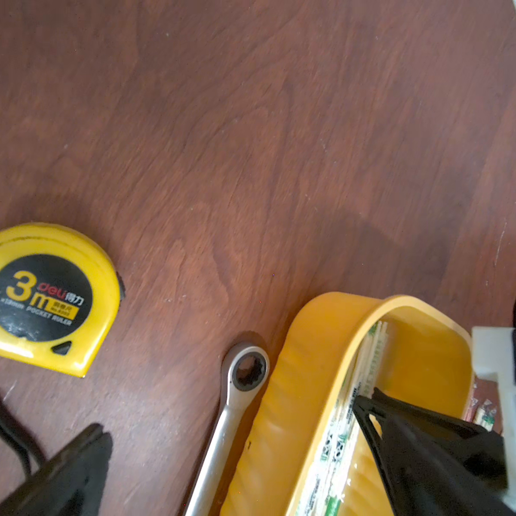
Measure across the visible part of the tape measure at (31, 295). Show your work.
Actual span ~ 5.3 cm
Opposite edges: (10, 358), (57, 225)
Span in pixels = sqrt((57 - 10)**2 + (358 - 225)**2) = 141 px
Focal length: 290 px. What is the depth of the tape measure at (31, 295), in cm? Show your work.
Depth = focal length * actual span / span in pixels = 290 * 5.3 / 141 = 10.9 cm
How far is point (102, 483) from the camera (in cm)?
8.9
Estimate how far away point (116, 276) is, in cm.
13.1
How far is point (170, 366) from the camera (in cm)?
17.4
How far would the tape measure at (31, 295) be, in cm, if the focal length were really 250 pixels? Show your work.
Depth = focal length * actual span / span in pixels = 250 * 5.3 / 141 = 9.4 cm
